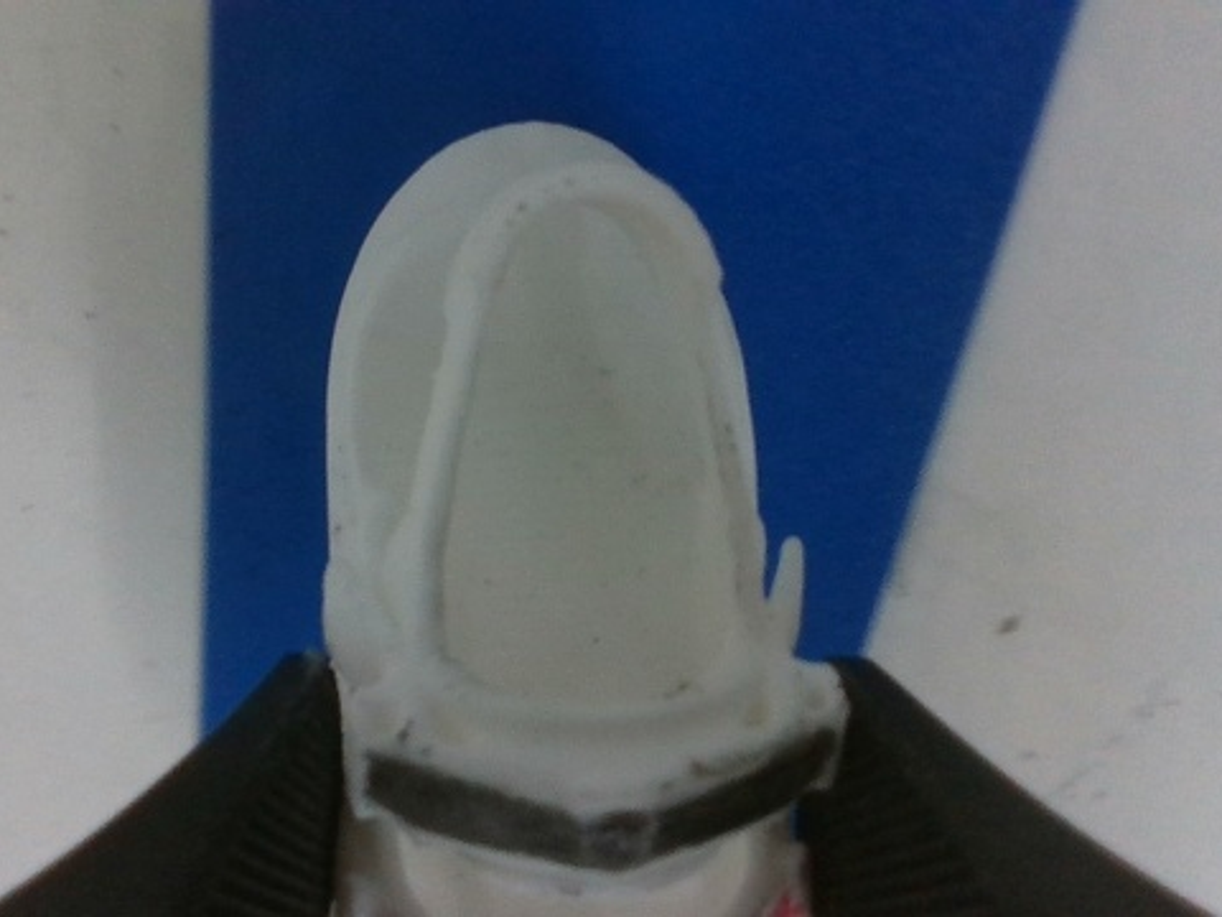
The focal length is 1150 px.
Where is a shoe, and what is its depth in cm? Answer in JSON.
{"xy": [591, 724], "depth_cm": 11.3}
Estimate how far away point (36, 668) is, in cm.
19.1
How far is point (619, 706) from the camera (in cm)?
11.6
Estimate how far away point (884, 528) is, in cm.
14.9
